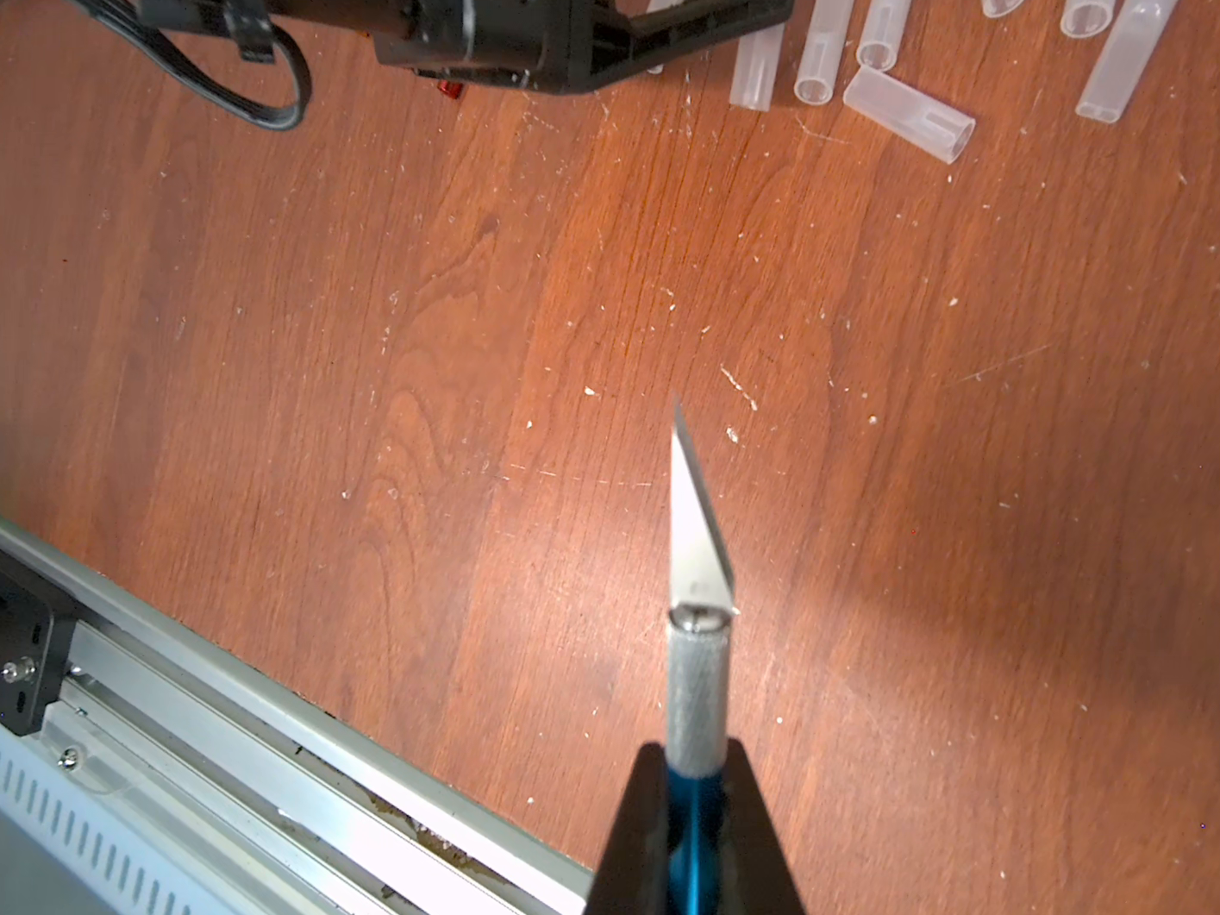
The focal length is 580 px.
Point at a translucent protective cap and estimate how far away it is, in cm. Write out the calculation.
Location: (909, 113)
Opposite edges: (853, 80), (965, 144)
Span in the image = sqrt((965 - 853)^2 + (144 - 80)^2) = 129 px
Actual span: about 4.2 cm
Distance = focal length * actual span / span in the image = 580 * 4.2 / 129 = 18.9 cm
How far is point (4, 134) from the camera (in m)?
0.33
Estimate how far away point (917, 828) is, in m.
0.18
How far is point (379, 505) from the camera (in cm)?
24.4
